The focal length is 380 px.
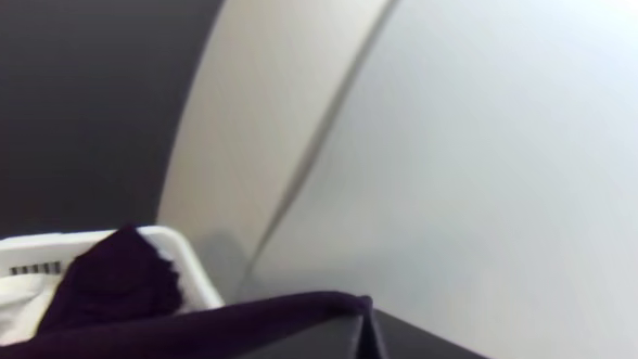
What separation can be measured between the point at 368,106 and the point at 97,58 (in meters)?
0.75

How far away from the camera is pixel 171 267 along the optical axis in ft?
1.97

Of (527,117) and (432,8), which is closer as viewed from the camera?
(527,117)

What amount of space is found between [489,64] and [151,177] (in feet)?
3.66

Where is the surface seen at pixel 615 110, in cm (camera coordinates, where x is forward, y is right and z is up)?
(33.8, 34.6, 9.5)

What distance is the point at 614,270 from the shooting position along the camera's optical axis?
34.3 cm

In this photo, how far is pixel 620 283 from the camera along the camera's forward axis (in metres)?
0.34

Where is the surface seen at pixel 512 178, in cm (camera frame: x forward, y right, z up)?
(44.4, 25.2, 0.6)

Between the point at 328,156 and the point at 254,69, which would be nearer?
the point at 328,156

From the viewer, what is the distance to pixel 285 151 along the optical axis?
761 mm

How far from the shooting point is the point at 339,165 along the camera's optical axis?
2.154ft

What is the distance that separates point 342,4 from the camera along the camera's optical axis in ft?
2.13

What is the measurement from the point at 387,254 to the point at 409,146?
0.576 feet

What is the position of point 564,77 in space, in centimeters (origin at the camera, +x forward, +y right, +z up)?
(38.5, 30.2, 13.9)

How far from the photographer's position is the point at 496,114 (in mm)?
457

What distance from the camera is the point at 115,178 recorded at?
3.646 feet

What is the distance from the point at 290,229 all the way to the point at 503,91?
1.591 ft

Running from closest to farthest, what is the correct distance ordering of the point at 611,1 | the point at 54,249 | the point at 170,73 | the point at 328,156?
1. the point at 611,1
2. the point at 54,249
3. the point at 328,156
4. the point at 170,73

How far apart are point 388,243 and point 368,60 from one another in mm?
307

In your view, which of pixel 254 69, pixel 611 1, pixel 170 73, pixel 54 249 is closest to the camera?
pixel 611 1

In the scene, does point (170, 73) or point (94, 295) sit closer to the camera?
point (94, 295)

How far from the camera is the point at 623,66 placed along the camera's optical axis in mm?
321

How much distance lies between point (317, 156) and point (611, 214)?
50.0cm
